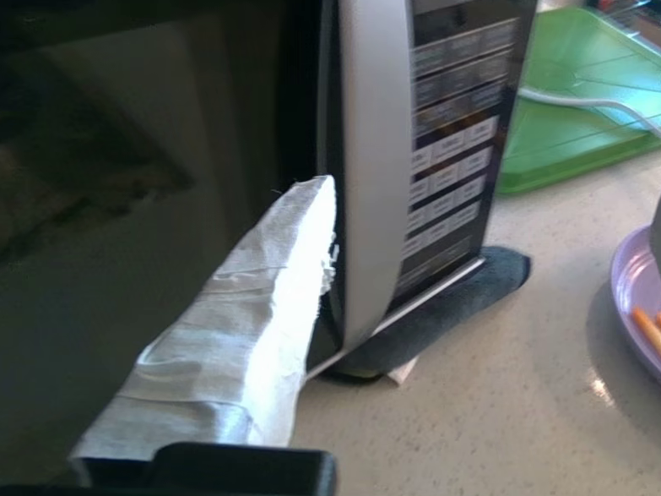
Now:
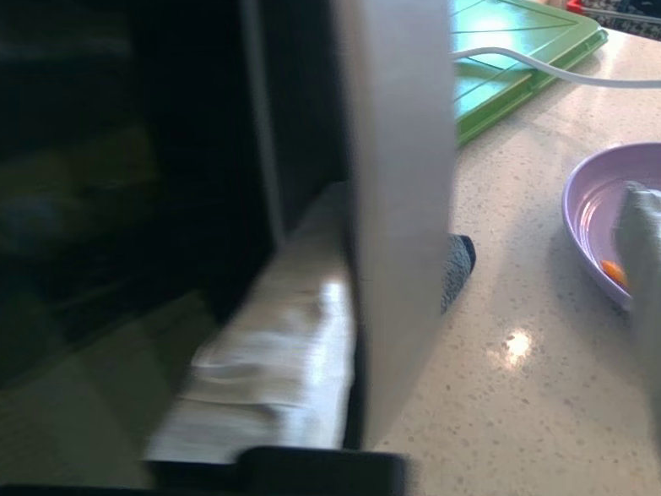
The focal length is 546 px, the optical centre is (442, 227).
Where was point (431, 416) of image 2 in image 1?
[456, 370]
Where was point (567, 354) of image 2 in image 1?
[572, 364]
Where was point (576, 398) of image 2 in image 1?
[564, 395]
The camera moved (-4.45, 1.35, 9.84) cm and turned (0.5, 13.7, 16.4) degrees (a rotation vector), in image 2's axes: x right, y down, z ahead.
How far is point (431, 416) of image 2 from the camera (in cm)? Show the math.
In image 1: (456, 370)
Lens distortion: small
With the camera's turn undone = (456, 370) rotated by (-0.5, -13.7, -16.4) degrees = (367, 386)
Parallax in x = 367 - 431 = -64 px
Pixels from centre = 367 - 442 = -75 px
Depth = (focal length * move right - pixels from centre * move ahead) / parallax = (546 * (-4.45) - (-75) * 9.84) / (-64) = (-2429.7 - (-738)) / (-64) = -1691.7 / (-64) = 26.4 cm
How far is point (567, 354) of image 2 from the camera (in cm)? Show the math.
In image 1: (572, 364)
Lens distortion: small
With the camera's turn undone = (572, 364) rotated by (-0.5, -13.7, -16.4) degrees = (474, 341)
Parallax in x = 474 - 567 = -93 px
Pixels from centre = 474 - 442 = 32 px
Depth = (focal length * move right - pixels from centre * move ahead) / parallax = (546 * (-4.45) - 32 * 9.84) / (-93) = (-2429.7 - 314.88) / (-93) = -2744.58 / (-93) = 29.5 cm
